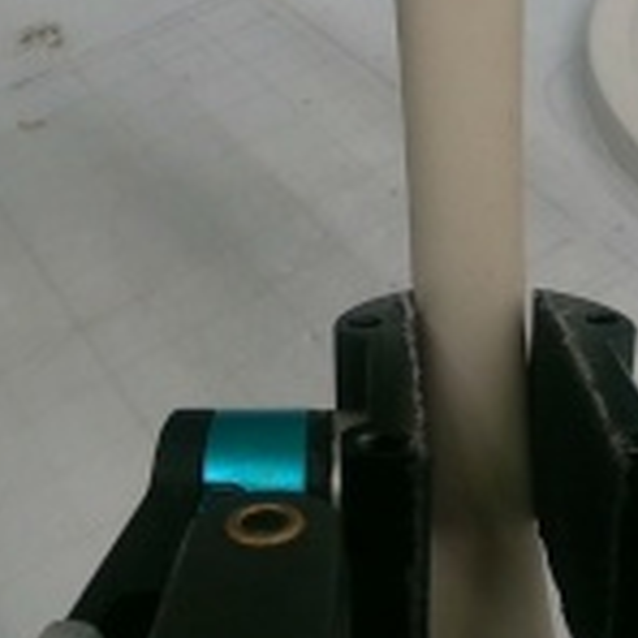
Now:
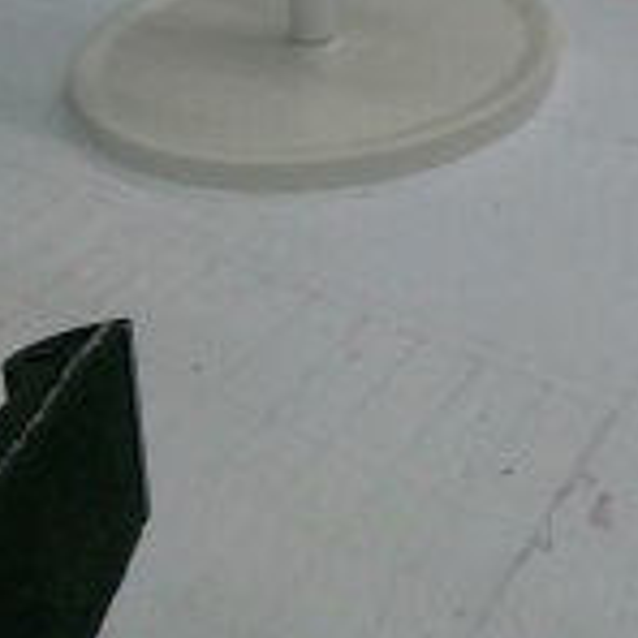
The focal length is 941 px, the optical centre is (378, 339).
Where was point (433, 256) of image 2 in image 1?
out of view
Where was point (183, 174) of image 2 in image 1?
out of view
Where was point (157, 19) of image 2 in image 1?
out of view
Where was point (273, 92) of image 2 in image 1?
out of view
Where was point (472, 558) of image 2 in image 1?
out of view
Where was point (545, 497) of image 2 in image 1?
out of view
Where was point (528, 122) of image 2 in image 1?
out of view
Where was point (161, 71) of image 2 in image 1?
out of view
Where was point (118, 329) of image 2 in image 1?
on the gripper
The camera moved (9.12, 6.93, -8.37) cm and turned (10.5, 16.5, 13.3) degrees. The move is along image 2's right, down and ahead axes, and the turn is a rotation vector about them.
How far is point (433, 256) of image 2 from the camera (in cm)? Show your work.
In image 1: out of view, so can't triangulate
Estimated depth ≈ 30.2 cm
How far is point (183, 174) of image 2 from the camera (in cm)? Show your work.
In image 1: out of view, so can't triangulate
Estimated depth ≈ 34.2 cm
